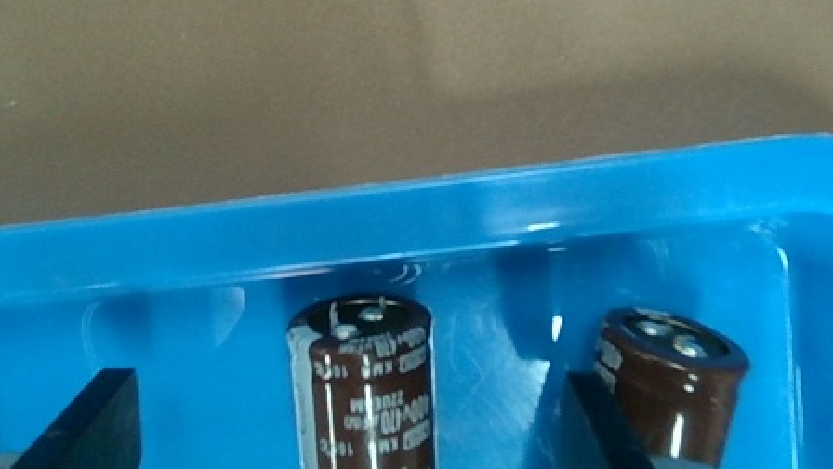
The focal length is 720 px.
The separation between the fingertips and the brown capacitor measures 1.0 in.
